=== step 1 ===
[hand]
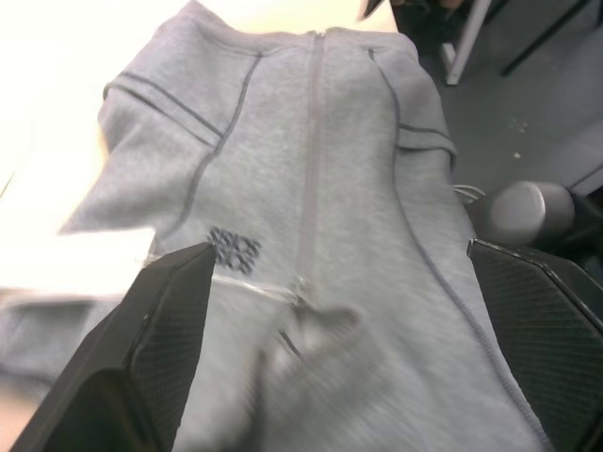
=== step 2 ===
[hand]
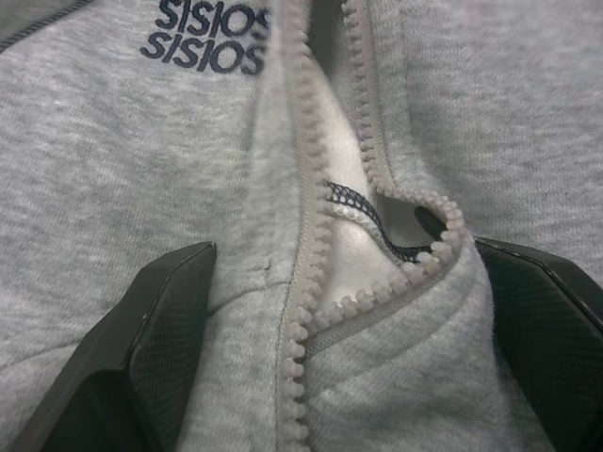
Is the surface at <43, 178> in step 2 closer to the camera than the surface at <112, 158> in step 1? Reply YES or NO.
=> YES
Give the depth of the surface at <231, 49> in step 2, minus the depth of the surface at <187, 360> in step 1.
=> 27 millimeters
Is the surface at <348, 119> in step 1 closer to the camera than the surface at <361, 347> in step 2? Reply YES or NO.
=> NO
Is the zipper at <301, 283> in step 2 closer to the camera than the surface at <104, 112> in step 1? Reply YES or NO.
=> YES
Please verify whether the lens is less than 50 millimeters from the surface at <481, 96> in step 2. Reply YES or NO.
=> NO
